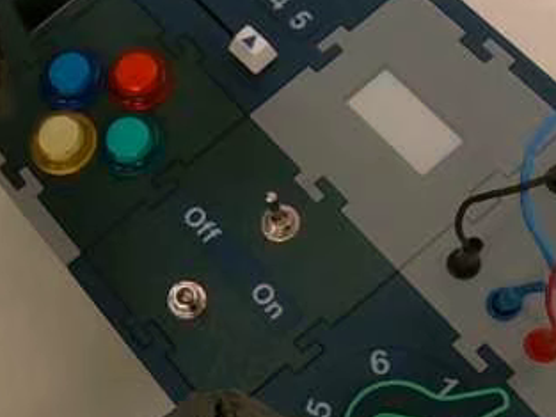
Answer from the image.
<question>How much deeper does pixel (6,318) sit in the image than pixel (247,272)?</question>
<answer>It's 7.8 cm deeper.</answer>
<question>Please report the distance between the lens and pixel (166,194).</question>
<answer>That's 34.8 cm.</answer>
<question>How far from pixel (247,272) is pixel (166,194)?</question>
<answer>My estimate is 5.3 cm.</answer>
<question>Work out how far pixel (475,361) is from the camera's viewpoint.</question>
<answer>Approximately 31.9 cm.</answer>
